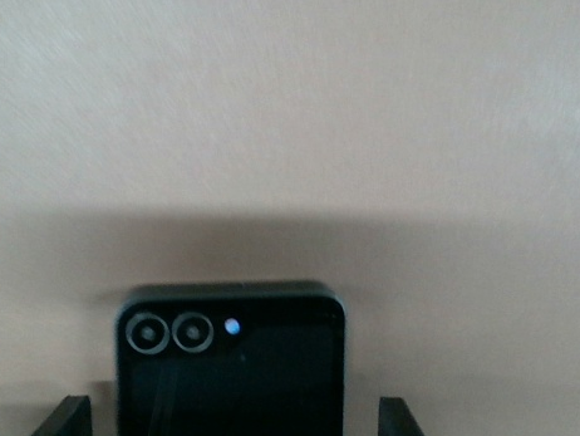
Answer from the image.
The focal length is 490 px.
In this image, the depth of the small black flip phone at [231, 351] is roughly 14.7 centimeters.
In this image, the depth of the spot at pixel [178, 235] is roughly 15.5 centimeters.
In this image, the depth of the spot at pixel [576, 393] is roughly 19.1 centimeters.
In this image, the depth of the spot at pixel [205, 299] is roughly 14.6 centimeters.
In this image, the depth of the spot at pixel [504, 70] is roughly 16.9 centimeters.
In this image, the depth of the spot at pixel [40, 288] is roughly 14.9 centimeters.
